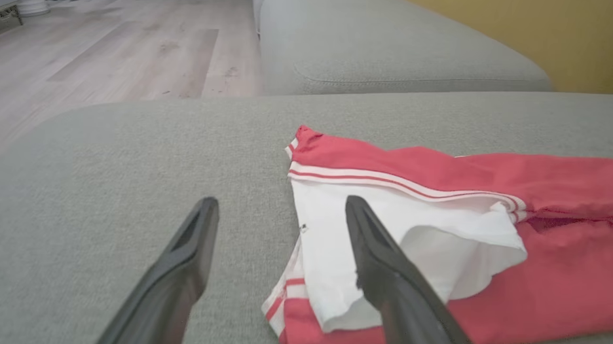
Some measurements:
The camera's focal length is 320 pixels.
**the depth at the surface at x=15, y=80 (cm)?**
133.4 cm.

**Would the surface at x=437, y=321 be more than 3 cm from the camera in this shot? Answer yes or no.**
Yes.

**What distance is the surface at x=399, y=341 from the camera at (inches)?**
2.6 in.

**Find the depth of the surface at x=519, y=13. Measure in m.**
0.800 m.

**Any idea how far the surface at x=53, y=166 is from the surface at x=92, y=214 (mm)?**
99 mm.

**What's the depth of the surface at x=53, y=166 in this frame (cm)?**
27.7 cm.

